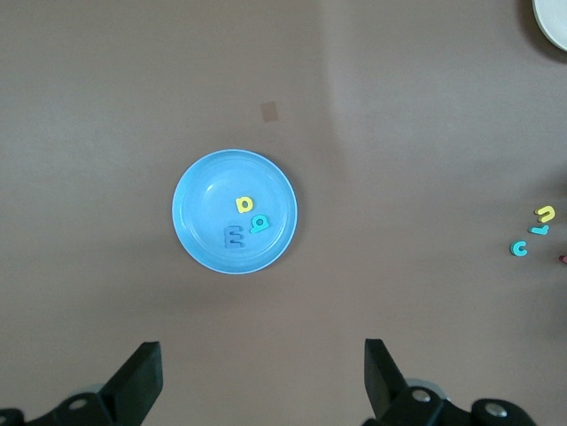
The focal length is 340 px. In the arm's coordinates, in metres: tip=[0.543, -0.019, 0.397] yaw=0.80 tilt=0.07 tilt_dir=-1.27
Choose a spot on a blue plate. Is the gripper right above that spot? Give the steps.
Blue plate: at (235, 203)
Where the gripper would land: (287, 219)
Error right in the image: about -0.084 m
Error up in the image: about 0.027 m
Image right, in the arm's axes = (cos(yaw), sin(yaw)) = (cos(0.80), sin(0.80)) = (0.697, 0.717)
Image up, in the arm's axes = (-sin(yaw), cos(yaw)) = (-0.717, 0.697)
Move = error right * image right + error up * image up = -0.084 * (0.697, 0.717) + 0.027 * (-0.717, 0.697) = (-0.078, -0.041) m
New position = tip + move = (0.543, -0.019) + (-0.078, -0.041) = (0.465, -0.060) m
Length of the move = sqrt((-0.078)^2 + (-0.041)^2) = 0.088 m
Lined up (within 0.02 m)? 0.088 >= 0.02, so no
